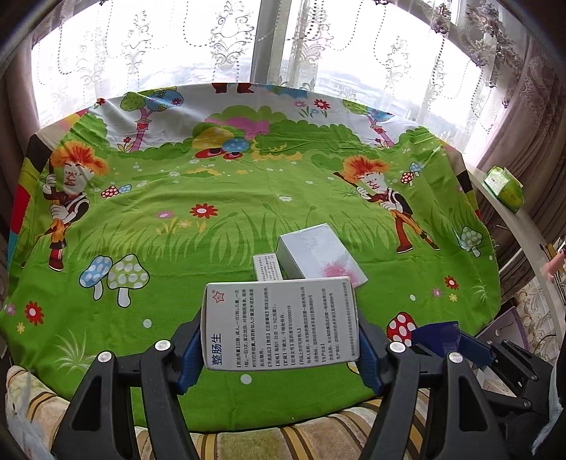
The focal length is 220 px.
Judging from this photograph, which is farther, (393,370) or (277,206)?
(277,206)

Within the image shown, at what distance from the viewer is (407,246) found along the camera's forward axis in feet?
1.01

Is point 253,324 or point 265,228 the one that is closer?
point 253,324

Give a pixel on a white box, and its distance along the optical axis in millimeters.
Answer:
(281, 324), 84 millimeters

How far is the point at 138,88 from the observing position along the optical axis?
0.38m

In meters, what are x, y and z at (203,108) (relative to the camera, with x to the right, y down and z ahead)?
(-0.175, -0.317, 0.416)

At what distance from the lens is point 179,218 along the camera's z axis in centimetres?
28.2

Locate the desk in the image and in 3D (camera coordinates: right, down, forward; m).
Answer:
(212, 248), at (-0.081, 0.004, 0.257)

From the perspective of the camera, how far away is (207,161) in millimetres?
389

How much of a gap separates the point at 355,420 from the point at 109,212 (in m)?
0.41

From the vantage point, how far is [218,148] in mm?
413

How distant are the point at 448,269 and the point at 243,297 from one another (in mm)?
368

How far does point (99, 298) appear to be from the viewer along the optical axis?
180 millimetres

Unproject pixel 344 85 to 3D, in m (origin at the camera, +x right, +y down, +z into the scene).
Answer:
(0.186, -0.451, 0.477)

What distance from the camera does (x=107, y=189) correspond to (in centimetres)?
29.7

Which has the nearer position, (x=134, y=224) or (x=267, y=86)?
(x=134, y=224)

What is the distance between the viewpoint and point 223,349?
7.9 cm

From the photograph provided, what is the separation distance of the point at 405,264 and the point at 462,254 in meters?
0.15

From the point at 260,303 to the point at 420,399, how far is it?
181 mm
